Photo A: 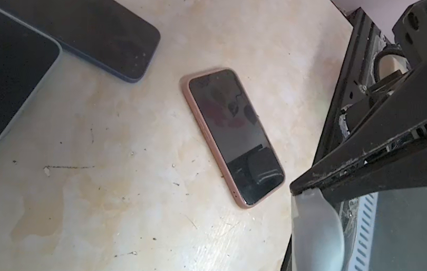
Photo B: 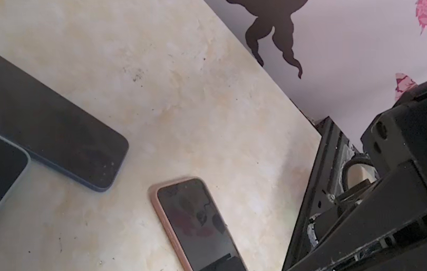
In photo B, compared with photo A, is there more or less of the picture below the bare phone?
less
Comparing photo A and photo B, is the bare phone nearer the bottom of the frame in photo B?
yes
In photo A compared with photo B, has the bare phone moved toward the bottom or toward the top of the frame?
toward the top
